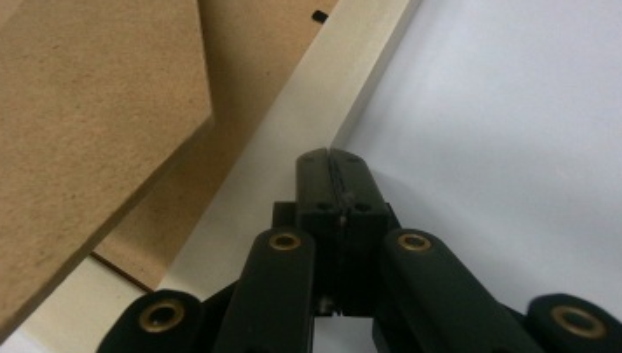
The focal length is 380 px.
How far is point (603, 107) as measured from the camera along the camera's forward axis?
0.432 feet

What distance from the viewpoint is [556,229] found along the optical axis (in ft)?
0.384

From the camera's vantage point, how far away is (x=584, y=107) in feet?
0.433

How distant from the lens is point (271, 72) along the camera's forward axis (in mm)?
146

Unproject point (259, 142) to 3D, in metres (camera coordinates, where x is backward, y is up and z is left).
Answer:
(-0.127, 0.012, 0.017)

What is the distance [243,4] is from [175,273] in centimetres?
12.1

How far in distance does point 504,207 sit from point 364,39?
7.5cm

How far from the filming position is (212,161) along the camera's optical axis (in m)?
0.129

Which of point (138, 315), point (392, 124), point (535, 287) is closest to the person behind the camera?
point (138, 315)

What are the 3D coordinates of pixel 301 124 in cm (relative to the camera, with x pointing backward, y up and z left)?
(-12.7, 1.7, 0.3)

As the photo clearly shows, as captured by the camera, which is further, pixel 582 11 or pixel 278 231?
pixel 582 11

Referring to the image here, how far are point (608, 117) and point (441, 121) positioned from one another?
0.053 metres

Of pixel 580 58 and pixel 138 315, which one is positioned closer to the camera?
pixel 138 315

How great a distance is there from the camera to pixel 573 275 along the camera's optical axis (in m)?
0.112

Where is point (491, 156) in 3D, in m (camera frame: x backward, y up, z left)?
(-0.127, 0.007, -0.059)

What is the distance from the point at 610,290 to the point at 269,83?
124mm

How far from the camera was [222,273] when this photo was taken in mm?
103

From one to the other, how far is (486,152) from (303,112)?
62mm

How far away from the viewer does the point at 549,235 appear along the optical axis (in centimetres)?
11.6

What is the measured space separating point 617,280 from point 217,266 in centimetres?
11.1

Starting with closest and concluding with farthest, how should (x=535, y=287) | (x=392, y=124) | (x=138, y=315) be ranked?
(x=138, y=315), (x=535, y=287), (x=392, y=124)

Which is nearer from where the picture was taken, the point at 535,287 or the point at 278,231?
the point at 278,231

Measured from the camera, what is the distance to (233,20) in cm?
16.4
